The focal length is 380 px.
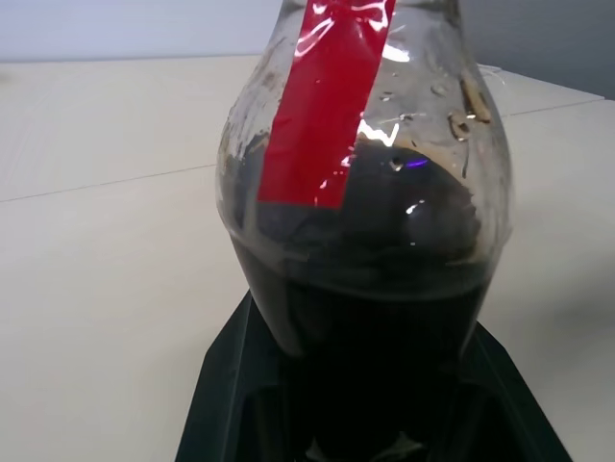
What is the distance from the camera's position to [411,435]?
0.066 meters

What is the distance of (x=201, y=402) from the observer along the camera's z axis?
59mm

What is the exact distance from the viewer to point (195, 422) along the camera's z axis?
57 millimetres

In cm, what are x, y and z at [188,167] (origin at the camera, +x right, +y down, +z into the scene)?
(-9.0, -4.9, 28.3)

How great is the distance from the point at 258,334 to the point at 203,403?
0.56 inches

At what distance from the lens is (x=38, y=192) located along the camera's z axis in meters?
0.241

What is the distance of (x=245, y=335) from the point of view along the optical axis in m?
0.067

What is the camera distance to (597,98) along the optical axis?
58.6 cm

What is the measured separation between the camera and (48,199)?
23.5 cm

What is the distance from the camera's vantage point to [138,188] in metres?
0.254

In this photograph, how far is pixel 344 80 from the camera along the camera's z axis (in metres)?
0.089

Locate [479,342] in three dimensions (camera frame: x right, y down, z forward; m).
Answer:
(0.033, 0.021, 0.075)

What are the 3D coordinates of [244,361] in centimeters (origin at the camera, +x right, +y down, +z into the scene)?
(-1.1, 2.1, 6.2)
